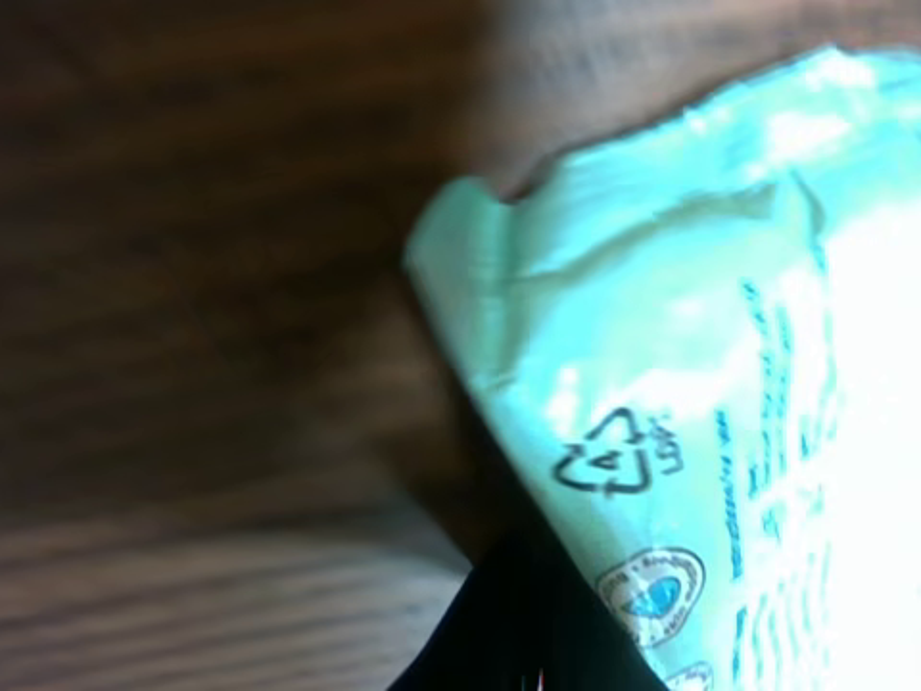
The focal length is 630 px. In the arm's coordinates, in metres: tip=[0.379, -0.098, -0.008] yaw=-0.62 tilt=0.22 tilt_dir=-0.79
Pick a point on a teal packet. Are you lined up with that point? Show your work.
Teal packet: pixel (783, 325)
Going straight down, the gripper lands at: (523, 561)
Offset right in the image ≈ 0.035 m
Offset up in the image ≈ 0.039 m
Image right, in the arm's axes = (cos(yaw), sin(yaw)) = (cos(-0.62), sin(-0.62)) = (0.814, -0.581)
Image up, in the arm's axes = (-sin(yaw), cos(yaw)) = (0.581, 0.814)
Move = offset right * image right + offset up * image up = 0.035 * (0.814, -0.581) + 0.039 * (0.581, 0.814) = (0.051, 0.011) m
Goal = tip + move = (0.379, -0.098) + (0.051, 0.011) = (0.430, -0.087) m
Length of the move = sqrt(0.051^2 + 0.011^2) = 0.052 m
Lined up (within 0.02 m)? 0.052 >= 0.02, so no
